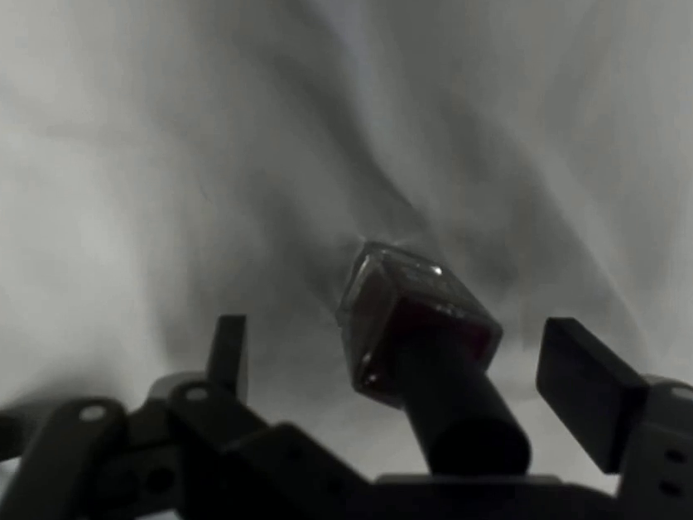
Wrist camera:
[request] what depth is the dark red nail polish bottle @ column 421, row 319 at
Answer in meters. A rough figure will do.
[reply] approx. 0.14 meters
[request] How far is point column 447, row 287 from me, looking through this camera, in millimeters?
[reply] approx. 153 millimeters
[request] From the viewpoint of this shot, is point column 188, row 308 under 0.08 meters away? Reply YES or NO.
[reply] NO
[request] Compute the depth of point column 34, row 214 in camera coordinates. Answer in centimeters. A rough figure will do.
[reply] approx. 16 centimeters
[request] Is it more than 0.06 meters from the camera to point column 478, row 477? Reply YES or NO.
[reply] YES
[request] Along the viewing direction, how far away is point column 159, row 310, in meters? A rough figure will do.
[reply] approx. 0.17 meters
